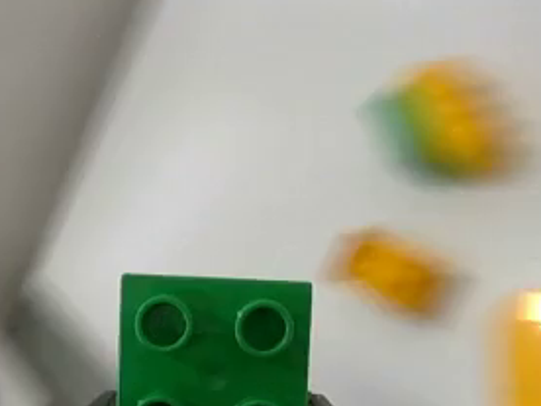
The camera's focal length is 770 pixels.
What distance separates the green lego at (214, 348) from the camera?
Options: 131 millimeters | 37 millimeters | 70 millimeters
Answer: 131 millimeters
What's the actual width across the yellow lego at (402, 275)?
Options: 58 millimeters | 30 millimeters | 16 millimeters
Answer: 30 millimeters
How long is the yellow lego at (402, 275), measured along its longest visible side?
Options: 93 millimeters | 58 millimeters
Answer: 58 millimeters
